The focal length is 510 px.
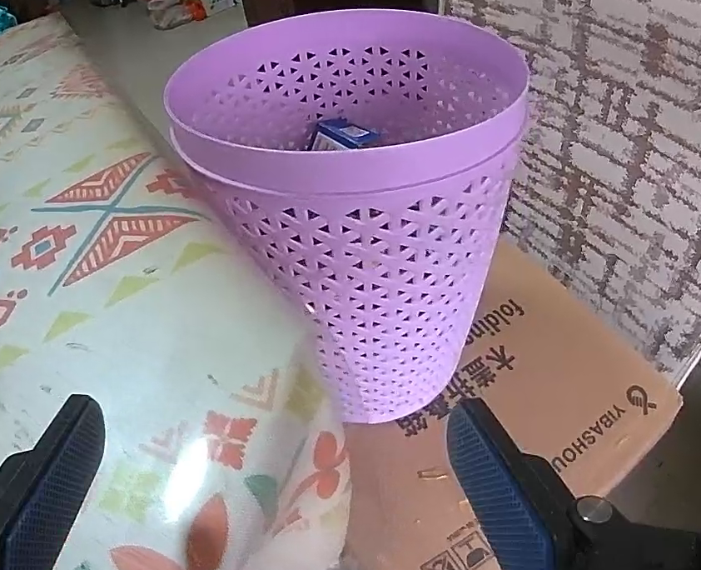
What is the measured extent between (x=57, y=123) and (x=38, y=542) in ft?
1.09

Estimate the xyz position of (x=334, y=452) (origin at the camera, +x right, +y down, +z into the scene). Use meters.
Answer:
(-0.005, 0.066, 0.194)

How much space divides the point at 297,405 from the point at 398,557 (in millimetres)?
231

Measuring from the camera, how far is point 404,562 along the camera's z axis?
321 millimetres

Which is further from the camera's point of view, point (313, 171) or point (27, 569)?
point (313, 171)

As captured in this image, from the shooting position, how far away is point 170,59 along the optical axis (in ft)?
7.49

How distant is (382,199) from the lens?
21.7 centimetres

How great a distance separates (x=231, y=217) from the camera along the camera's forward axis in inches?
9.55

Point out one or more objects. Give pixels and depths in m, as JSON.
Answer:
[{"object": "cardboard box", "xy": [526, 422], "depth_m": 0.389}, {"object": "purple perforated waste basket", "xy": [360, 222], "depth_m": 0.226}]

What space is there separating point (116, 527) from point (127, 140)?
0.23m

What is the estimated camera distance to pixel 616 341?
428 millimetres

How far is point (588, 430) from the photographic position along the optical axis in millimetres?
377

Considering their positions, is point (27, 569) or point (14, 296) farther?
point (14, 296)

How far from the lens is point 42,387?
0.538 feet

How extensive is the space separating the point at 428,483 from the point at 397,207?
0.23m

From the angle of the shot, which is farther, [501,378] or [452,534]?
[501,378]

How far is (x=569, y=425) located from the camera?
38.1 cm

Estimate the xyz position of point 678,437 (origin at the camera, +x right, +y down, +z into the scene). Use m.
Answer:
(0.672, 0.305, 0.844)
